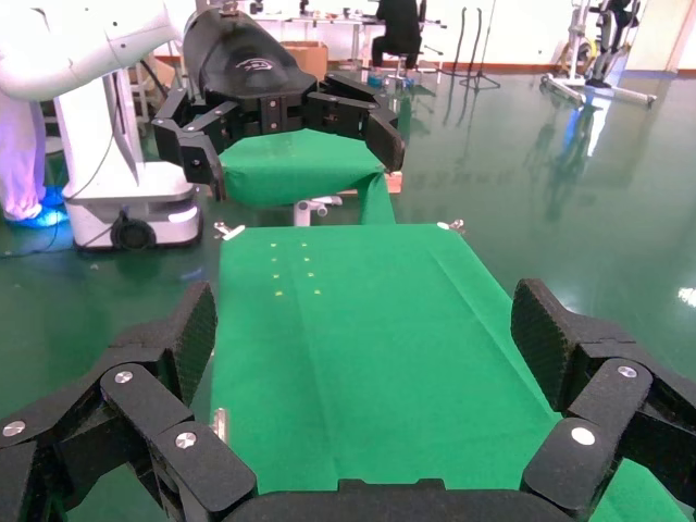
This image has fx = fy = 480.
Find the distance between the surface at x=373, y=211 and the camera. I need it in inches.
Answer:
It's about 60.4 in away.
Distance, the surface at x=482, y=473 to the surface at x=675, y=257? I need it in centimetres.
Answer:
Around 209.2 cm.
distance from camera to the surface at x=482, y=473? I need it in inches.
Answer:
Looks like 23.9 in.
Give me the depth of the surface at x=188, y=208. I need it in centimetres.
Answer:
Roughly 201.1 cm.
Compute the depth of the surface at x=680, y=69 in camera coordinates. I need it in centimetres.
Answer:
Roughly 522.6 cm from the viewpoint.
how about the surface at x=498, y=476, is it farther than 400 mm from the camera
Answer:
yes
